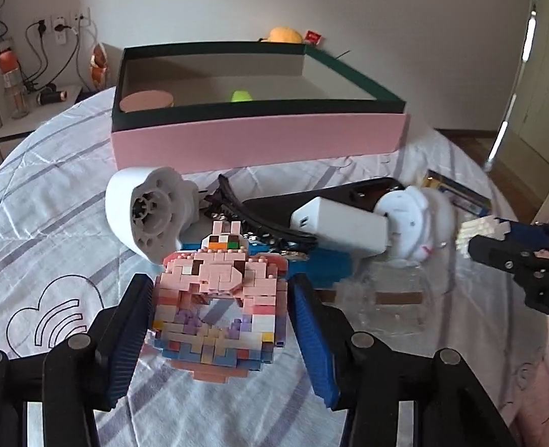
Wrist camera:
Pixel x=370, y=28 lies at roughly 1.403 meters from the camera.
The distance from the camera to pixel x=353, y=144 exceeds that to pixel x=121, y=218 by 0.136 meters.
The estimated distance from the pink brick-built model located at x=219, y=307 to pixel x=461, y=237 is 0.191 meters.
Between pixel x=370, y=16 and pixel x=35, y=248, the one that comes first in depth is pixel x=35, y=248.
